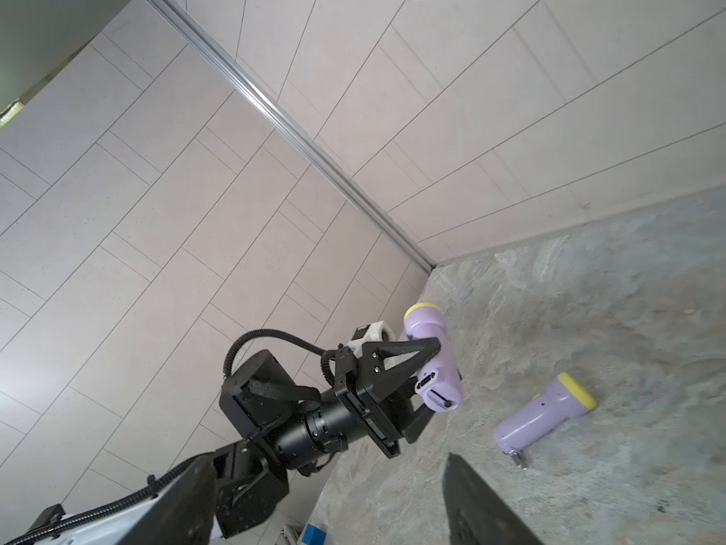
If I'm looking through this camera, how far away is the plug at pixel [442, 400]?
Options: 58 cm | 114 cm | 29 cm
29 cm
How far into the scene is the flashlight at pixel [428, 323], counting from the camera?
Options: 70 cm | 133 cm | 36 cm
36 cm
am i right that pixel [244, 421] is further from camera than pixel [52, 387]
Options: Yes | No
No
What's the depth to pixel [308, 286]?
Options: 24 cm | 43 cm | 78 cm
78 cm
In this picture, how far from the camera is pixel [442, 408]?
Options: 29 cm | 4 cm | 15 cm | 8 cm
29 cm
Tell me how far into the scene pixel [68, 95] sits, measured from the camera.
Options: 35 cm | 59 cm | 100 cm | 21 cm
59 cm
Less than 28 cm from the camera: is that where pixel [368, 25] is?
Options: Yes | No
No
Estimate how far from the lens pixel [80, 104] is.
Options: 43 cm | 60 cm
60 cm
